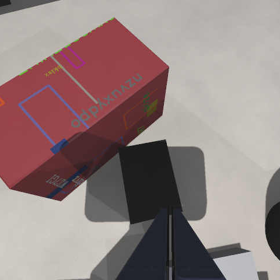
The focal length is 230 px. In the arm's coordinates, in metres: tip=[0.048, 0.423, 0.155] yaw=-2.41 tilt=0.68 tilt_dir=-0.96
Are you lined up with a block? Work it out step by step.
Block: at (148, 180)
Going straight down, the gripper lands at: (161, 220)
Gap right in the picture ≈ -0.009 m
Gap up in the picture ≈ 0.023 m
Picture right, in the arm's axes = (cos(yaw), sin(yaw)) = (cos(-2.41), sin(-2.41)) = (-0.744, -0.668)
Picture up, in the arm's axes = (-sin(yaw), cos(yaw)) = (0.668, -0.744)
Move = gap right · picture right + gap up · picture up = -0.009 · (-0.744, -0.668) + 0.023 · (0.668, -0.744) = (0.022, -0.011) m
New position = tip + move = (0.048, 0.423) + (0.022, -0.011) = (0.070, 0.412) m
Distance to move = √(0.022² + (-0.011)²) = 0.025 m
Lined up (within 0.02 m)? 0.025 ≥ 0.02, so no
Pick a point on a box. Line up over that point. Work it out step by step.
Box: at (73, 111)
Going straight down, the gripper lands at: (161, 220)
Gap right in the picture ≈ -0.047 m
Gap up in the picture ≈ 0.050 m
Picture right, in the arm's axes = (cos(yaw), sin(yaw)) = (cos(-2.41), sin(-2.41)) = (-0.744, -0.668)
Picture up, in the arm's axes = (-sin(yaw), cos(yaw)) = (0.668, -0.744)
Move = gap right · picture right + gap up · picture up = -0.047 · (-0.744, -0.668) + 0.050 · (0.668, -0.744) = (0.068, -0.006) m
New position = tip + move = (0.048, 0.423) + (0.068, -0.006) = (0.116, 0.417) m
Distance to move = √(0.068² + (-0.006)²) = 0.068 m
Lined up before moving (within 0.02 m)? 0.068 ≥ 0.02, so no
